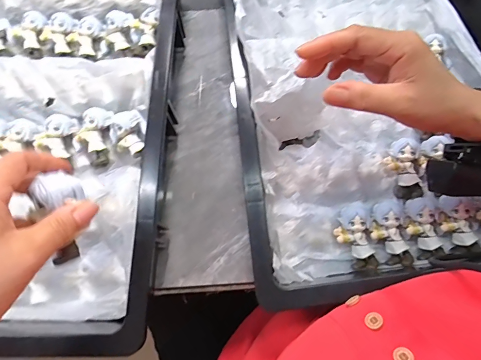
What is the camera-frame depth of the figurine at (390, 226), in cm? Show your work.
Edges: (385, 199), (392, 255)
Actual size parallel to the image plane ≈ 5.7 cm
Size in pixels = sqrt((392 - 385)^2 + (255 - 199)^2) = 56 px
Focal length ≈ 350 px
Depth = focal length * actual size / size in pixels = 350 * 5.7 / 56 = 35.6 cm
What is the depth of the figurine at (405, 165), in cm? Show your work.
Edges: (400, 138), (405, 200)
Actual size parallel to the image plane ≈ 6.8 cm
Size in pixels = sqrt((405 - 400)^2 + (200 - 138)^2) = 62 px
Depth = focal length * actual size / size in pixels = 350 * 6.8 / 62 = 38.4 cm
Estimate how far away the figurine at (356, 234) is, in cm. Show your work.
Edges: (353, 202), (362, 260)
Actual size parallel to the image plane ≈ 5.9 cm
Size in pixels = sqrt((362 - 353)^2 + (260 - 202)^2) = 59 px
Depth = focal length * actual size / size in pixels = 350 * 5.9 / 59 = 35.0 cm
